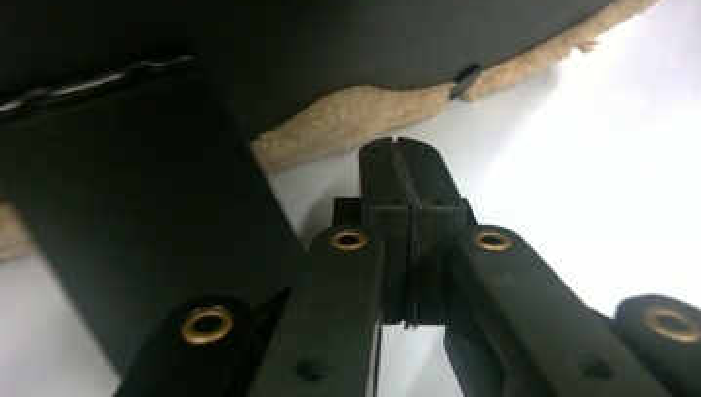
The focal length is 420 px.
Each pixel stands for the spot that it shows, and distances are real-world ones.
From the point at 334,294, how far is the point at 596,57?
0.511 ft

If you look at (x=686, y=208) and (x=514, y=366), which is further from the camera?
(x=686, y=208)

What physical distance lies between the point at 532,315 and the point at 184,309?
0.051 m

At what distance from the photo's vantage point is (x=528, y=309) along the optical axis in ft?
0.198

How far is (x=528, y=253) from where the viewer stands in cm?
7.4

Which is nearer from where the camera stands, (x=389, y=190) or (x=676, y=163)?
(x=389, y=190)

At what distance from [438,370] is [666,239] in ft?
0.271

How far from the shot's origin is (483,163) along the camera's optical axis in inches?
5.33

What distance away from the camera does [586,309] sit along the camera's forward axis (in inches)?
2.36

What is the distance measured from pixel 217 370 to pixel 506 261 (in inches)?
1.89

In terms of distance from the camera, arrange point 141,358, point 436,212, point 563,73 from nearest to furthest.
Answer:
point 141,358 → point 436,212 → point 563,73

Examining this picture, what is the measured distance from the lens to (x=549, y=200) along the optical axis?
12.9 cm

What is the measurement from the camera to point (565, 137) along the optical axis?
142 millimetres

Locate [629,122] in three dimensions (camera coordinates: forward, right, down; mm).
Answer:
(147, 100, -27)

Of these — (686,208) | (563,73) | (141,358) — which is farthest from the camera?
(563,73)

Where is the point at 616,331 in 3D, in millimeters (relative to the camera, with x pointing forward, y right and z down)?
(60, 39, 19)

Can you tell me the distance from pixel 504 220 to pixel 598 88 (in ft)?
0.238

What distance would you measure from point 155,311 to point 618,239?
12.6 centimetres

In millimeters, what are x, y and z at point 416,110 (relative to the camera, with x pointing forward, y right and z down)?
(137, 22, -29)

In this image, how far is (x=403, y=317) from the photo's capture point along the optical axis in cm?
9.1

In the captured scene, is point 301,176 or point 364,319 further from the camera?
point 301,176

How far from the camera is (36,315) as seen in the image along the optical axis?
0.355 feet

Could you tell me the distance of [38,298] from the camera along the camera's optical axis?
0.361 ft
